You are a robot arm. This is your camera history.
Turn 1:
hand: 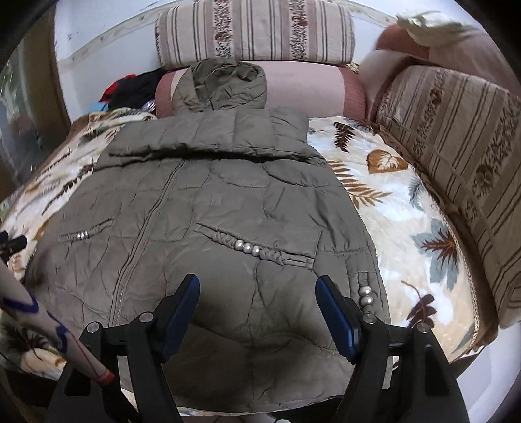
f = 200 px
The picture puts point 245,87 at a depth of 47.0 cm.
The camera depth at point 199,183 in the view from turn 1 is 28.5 cm.
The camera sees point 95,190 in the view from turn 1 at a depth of 28.5 cm.
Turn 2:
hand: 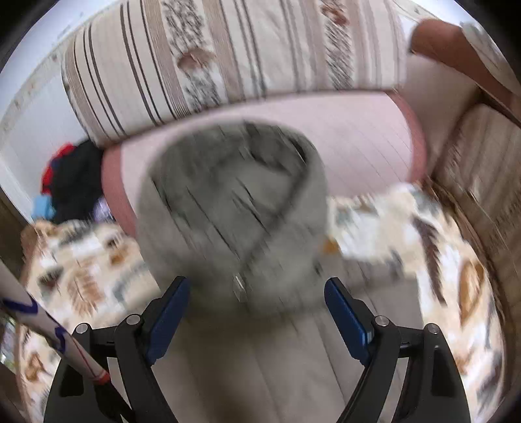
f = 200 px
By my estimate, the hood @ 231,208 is 30.5 cm from the camera.
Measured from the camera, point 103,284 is 31.7 cm away.
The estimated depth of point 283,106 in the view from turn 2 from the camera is 31.9 cm.
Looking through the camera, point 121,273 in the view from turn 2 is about 33.2 cm away.
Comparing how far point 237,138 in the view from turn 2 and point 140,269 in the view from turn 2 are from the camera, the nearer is point 237,138 in the view from turn 2.
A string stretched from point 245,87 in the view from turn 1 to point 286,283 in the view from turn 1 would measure 53.6 cm.
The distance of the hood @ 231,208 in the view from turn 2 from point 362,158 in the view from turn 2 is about 26.9 cm.
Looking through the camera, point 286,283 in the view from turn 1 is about 17.4 cm away.
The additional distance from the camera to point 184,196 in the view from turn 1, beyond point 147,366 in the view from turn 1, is 22.1 cm.
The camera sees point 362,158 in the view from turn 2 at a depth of 34.0 cm.
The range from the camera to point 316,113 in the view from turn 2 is 31.9 cm.
